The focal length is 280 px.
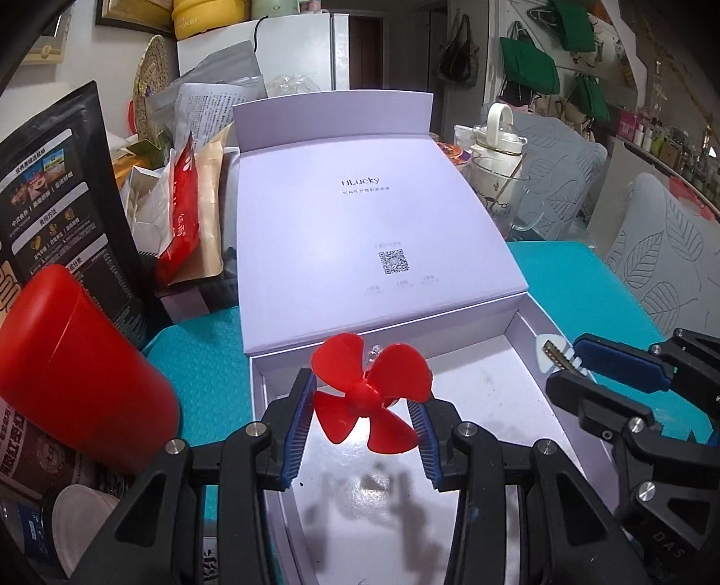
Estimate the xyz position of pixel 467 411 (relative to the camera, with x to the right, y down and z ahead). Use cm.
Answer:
(8.1, 8.9, 18.4)

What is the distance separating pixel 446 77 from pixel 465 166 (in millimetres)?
1913

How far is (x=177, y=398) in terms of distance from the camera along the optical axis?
0.596 feet

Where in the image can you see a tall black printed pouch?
(61, 193)

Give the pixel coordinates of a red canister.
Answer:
(80, 356)

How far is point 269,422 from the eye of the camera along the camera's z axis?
8.0 centimetres

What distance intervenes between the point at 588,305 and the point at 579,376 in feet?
0.84

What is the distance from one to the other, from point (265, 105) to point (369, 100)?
109 millimetres

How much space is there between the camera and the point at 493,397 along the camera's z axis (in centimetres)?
19.1

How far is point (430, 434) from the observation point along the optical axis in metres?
0.08

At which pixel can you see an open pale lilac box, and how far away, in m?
(381, 215), 0.216 m

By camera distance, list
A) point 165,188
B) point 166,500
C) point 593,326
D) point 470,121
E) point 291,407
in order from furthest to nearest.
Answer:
point 470,121 > point 593,326 > point 165,188 > point 291,407 > point 166,500

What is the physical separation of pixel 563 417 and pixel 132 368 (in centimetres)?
32.4

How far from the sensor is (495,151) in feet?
1.17

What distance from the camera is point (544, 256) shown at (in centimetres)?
31.2

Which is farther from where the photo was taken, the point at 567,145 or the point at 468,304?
the point at 567,145

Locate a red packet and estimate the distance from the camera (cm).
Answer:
(181, 219), 19.6 cm

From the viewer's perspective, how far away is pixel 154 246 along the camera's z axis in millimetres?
198

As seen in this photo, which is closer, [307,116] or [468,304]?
[468,304]

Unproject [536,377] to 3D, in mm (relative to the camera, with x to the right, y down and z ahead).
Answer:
(153, 72, 196)

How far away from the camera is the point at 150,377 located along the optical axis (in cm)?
15.4

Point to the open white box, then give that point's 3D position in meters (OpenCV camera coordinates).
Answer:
[518, 356], at (0.144, 0.056, 0.217)

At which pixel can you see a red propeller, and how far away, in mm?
(368, 392), 95 mm
